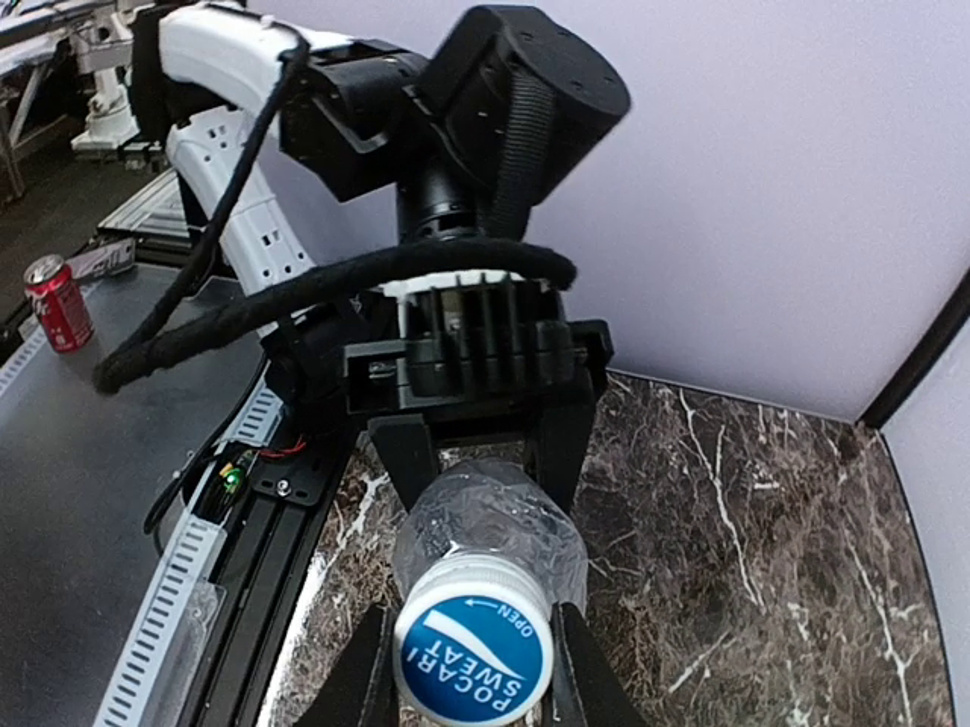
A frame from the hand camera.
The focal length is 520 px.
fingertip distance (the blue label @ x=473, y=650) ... 0.014 metres
